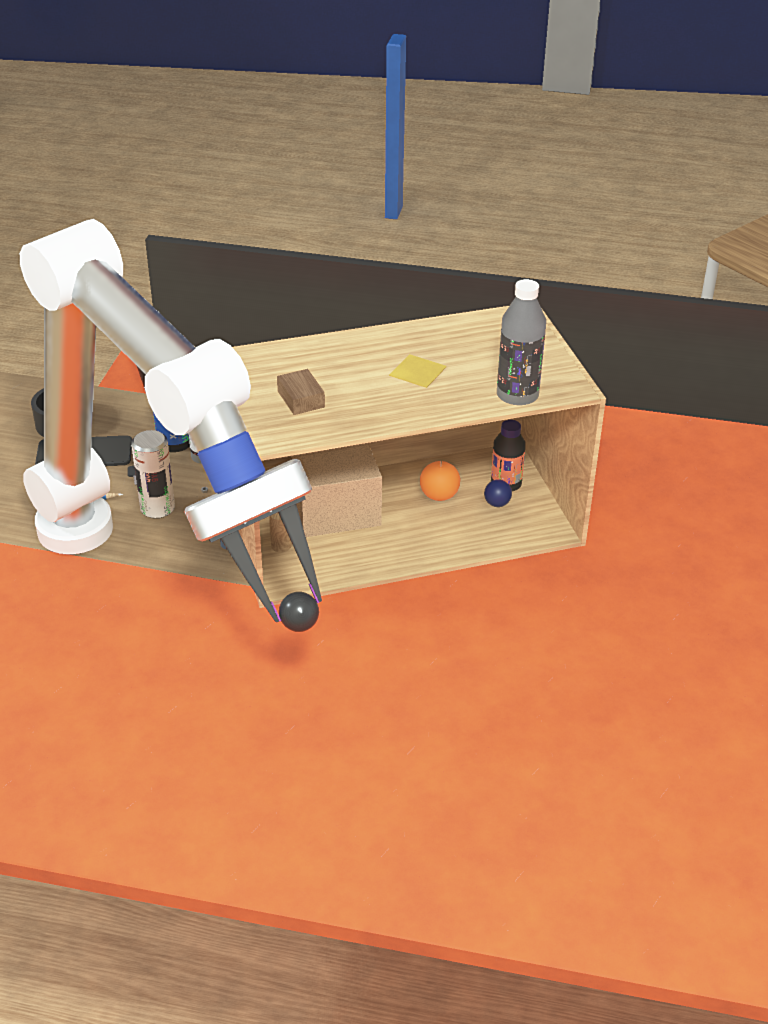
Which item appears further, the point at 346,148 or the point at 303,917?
the point at 346,148

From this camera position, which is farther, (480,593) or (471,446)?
(471,446)

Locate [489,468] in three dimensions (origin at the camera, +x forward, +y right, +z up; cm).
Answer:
(218.2, 16.8, 6.9)

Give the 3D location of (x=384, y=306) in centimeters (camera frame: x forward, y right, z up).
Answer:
(250.0, 0.1, 37.5)

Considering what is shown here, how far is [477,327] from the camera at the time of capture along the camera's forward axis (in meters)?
2.017

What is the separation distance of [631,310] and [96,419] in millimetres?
940

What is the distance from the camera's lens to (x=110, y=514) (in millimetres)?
2049

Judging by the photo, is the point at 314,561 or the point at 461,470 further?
the point at 461,470

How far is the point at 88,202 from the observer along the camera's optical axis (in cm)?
435.3

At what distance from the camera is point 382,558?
2016 mm

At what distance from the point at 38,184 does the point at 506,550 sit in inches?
116.52

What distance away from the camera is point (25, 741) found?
1.752 meters

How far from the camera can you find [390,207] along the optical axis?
167.68 inches

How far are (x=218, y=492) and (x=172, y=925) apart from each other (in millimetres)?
1036

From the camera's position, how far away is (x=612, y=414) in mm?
2311

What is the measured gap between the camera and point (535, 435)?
216.0 cm

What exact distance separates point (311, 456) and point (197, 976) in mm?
905
